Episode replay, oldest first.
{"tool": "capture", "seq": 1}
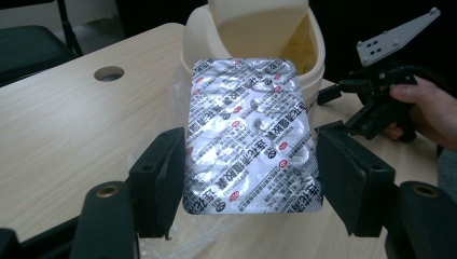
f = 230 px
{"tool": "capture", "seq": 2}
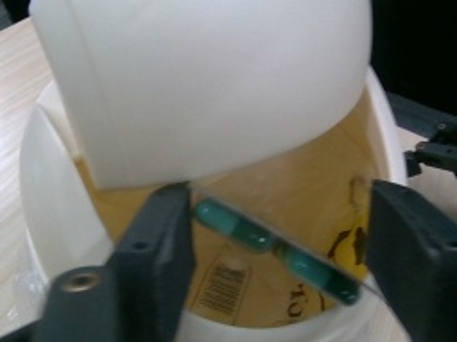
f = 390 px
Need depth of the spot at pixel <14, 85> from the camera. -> 38.2 cm
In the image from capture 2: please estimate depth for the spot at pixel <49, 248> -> 10.3 cm
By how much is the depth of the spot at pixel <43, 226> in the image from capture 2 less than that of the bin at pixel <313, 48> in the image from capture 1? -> 13.0 cm
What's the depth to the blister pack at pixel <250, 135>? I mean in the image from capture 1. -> 10.4 cm
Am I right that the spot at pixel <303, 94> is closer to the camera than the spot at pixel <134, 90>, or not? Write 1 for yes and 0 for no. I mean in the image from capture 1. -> 1
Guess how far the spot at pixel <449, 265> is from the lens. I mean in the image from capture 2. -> 6.8 cm
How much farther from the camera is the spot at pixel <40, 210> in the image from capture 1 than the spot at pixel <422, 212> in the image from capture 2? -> 15.5 cm
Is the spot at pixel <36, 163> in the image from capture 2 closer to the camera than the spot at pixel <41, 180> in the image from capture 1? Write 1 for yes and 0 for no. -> 1
